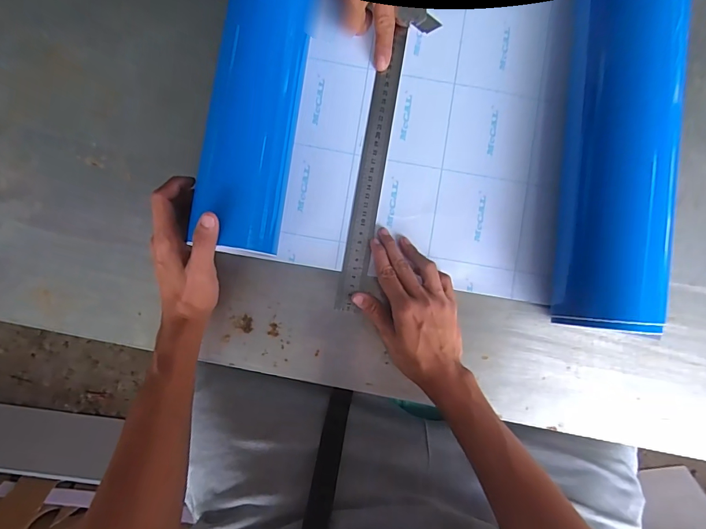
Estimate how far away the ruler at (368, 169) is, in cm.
46.6
